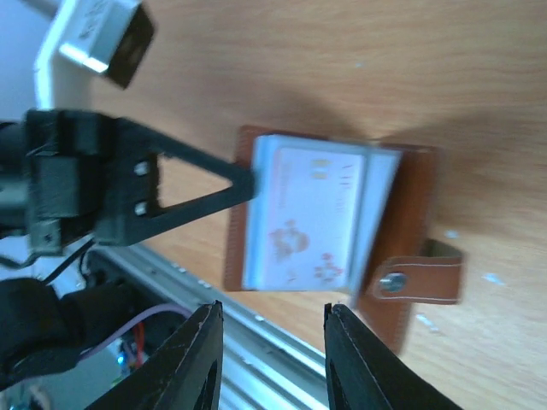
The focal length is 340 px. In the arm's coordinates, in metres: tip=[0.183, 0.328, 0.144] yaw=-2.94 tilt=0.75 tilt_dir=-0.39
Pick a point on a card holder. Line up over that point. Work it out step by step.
Card holder: pixel (413, 268)
Going straight down, the gripper lands at: (412, 248)
Gap right in the image ≈ 0.017 m
Gap up in the image ≈ 0.002 m
Image right, in the arm's axes = (cos(yaw), sin(yaw)) = (cos(-2.94), sin(-2.94)) = (-0.980, -0.200)
Image up, in the arm's axes = (-sin(yaw), cos(yaw)) = (0.200, -0.980)
Move = gap right * image right + gap up * image up = 0.017 * (-0.980, -0.200) + 0.002 * (0.200, -0.980) = (-0.016, -0.005) m
Goal = tip + move = (0.183, 0.328) + (-0.016, -0.005) = (0.167, 0.323) m
Distance to move = sqrt((-0.016)^2 + (-0.005)^2) = 0.017 m
Already lined up (within 0.02 m)? 0.017 < 0.02, so yes
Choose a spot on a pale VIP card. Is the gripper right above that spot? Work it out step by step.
Pale VIP card: pixel (314, 185)
Going straight down, the gripper lands at: (412, 248)
Gap right in the image ≈ -0.048 m
Gap up in the image ≈ 0.037 m
Image right, in the arm's axes = (cos(yaw), sin(yaw)) = (cos(-2.94), sin(-2.94)) = (-0.980, -0.200)
Image up, in the arm's axes = (-sin(yaw), cos(yaw)) = (0.200, -0.980)
Move = gap right * image right + gap up * image up = -0.048 * (-0.980, -0.200) + 0.037 * (0.200, -0.980) = (0.054, -0.027) m
Goal = tip + move = (0.183, 0.328) + (0.054, -0.027) = (0.237, 0.301) m
Distance to move = sqrt(0.054^2 + (-0.027)^2) = 0.060 m
Lined up (within 0.02 m)? 0.060 >= 0.02, so no
